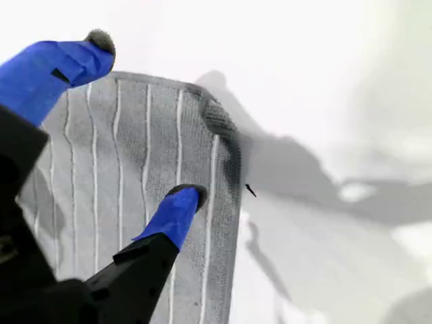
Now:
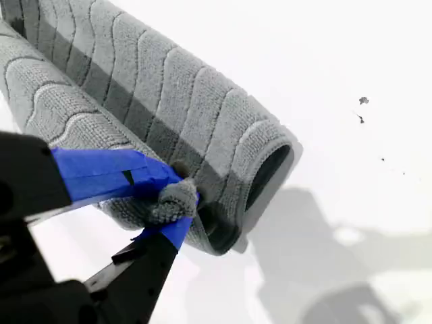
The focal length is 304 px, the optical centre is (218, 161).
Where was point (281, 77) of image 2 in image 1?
out of view
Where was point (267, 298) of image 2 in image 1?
out of view
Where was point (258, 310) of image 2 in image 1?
out of view
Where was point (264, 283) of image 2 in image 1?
out of view
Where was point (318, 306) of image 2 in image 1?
out of view
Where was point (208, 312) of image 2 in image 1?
out of view
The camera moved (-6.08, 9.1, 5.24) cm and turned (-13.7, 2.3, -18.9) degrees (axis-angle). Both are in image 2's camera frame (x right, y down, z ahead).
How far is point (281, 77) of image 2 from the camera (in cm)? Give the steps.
Same point in image 1: out of view, so can't triangulate
Depth by eye ≈ 14.1 cm
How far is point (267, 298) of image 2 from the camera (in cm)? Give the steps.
Same point in image 1: out of view, so can't triangulate
Depth by eye ≈ 16.1 cm
